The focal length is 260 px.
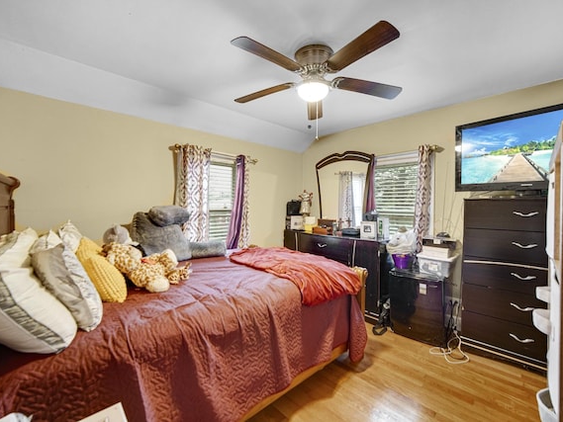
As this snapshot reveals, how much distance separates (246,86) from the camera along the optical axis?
8.36 feet

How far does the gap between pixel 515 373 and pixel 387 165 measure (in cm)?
246

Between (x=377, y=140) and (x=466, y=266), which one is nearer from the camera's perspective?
(x=466, y=266)

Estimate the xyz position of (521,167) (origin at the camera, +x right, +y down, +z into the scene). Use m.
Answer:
(2.24, -0.41, 2.32)

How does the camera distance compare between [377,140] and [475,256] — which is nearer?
[475,256]

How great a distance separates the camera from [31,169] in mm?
2294

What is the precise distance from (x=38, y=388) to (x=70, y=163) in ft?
7.29

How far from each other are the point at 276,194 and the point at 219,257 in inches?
67.7

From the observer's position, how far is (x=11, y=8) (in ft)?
5.17

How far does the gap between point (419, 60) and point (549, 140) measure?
1400 mm

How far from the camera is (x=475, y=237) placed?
7.68ft

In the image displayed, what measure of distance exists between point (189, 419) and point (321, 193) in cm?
348

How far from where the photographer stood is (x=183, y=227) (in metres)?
3.11

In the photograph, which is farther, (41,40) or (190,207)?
(190,207)

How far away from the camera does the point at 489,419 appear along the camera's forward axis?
159 cm

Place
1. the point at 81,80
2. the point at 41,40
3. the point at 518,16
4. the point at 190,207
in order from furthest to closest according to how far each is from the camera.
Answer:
the point at 190,207, the point at 81,80, the point at 41,40, the point at 518,16

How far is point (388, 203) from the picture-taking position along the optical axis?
139 inches

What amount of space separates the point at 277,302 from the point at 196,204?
1.98 metres

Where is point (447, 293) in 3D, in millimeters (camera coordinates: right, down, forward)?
(1782, 876, 2688)

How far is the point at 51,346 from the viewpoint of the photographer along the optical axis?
95cm

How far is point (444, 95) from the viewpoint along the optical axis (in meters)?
2.65

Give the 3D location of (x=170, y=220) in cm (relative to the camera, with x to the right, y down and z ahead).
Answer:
(-114, 10, 268)

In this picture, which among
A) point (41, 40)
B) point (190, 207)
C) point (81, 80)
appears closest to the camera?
point (41, 40)
